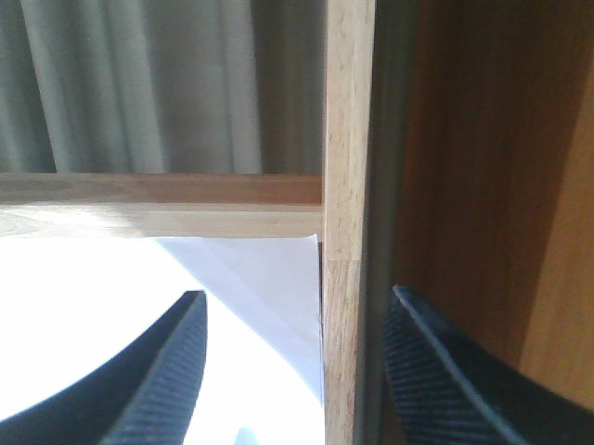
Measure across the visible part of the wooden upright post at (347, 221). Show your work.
Physical size ≈ 1.7 cm
Edge pixels: (322, 221), (363, 222)
Size in the image = √((363 − 322)² + (222 − 221)²) = 41 px
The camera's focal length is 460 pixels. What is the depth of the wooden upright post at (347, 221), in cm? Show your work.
Distance = focal length × physical size / size in the image = 460 × 1.7 / 41 = 19.1 cm
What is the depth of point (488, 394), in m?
0.072
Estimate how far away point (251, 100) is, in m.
0.578
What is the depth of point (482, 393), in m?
0.072
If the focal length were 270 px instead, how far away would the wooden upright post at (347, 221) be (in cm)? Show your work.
Distance = focal length × physical size / size in the image = 270 × 1.7 / 41 = 11.2 cm
